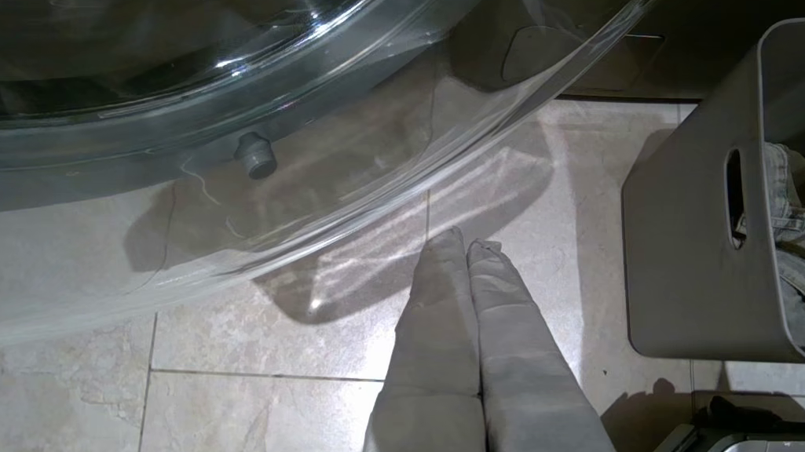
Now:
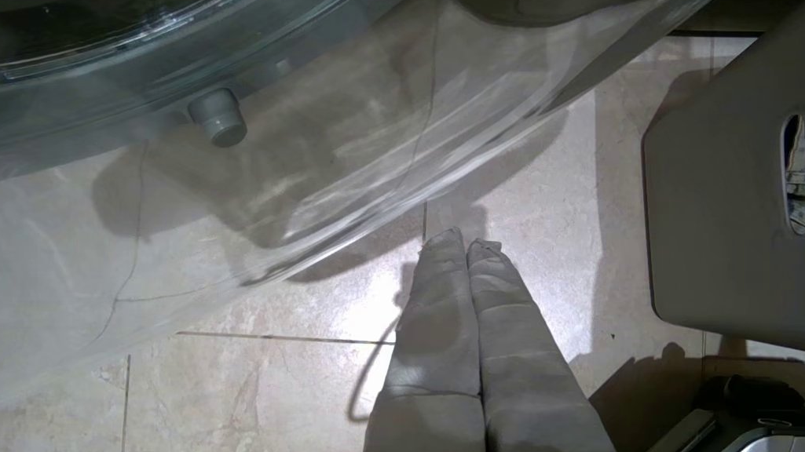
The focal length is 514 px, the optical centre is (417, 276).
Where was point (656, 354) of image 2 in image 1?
[648, 389]
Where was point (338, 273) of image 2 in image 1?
[346, 315]
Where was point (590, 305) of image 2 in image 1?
[582, 343]
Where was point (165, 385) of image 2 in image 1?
[178, 423]
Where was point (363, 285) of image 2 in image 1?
[368, 326]
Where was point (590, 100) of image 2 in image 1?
[571, 158]
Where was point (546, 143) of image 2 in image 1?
[534, 196]
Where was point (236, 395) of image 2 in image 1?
[246, 433]
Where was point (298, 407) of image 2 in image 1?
[305, 444]
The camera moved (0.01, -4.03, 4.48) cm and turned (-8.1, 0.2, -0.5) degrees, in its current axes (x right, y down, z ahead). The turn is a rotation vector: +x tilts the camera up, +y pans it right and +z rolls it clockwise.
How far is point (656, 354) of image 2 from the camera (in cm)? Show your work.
In image 1: (648, 389)
Lens distortion: small
Without the rotation = (648, 389) rotated by (8.1, -0.2, 0.5) degrees = (640, 316)
Shift in y = 316 - 354 = -38 px
Pixels from centre = 316 - 276 = 40 px
Depth = (focal length * move down - pixels from centre * move ahead) / shift = (514 * (-4.03) - 40 * 4.48) / (-38) = (-2071.42 - 179.2) / (-38) = -2250.62 / (-38) = 59.2 cm
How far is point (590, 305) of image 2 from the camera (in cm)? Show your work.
In image 1: (582, 343)
Lens distortion: small
Without the rotation = (582, 343) rotated by (8.1, -0.2, 0.5) degrees = (578, 271)
Shift in y = 271 - 305 = -34 px
Pixels from centre = 271 - 276 = -5 px
Depth = (focal length * move down - pixels from centre * move ahead) / shift = (514 * (-4.03) - (-5) * 4.48) / (-34) = (-2071.42 - (-22.4)) / (-34) = -2049.02 / (-34) = 60.3 cm
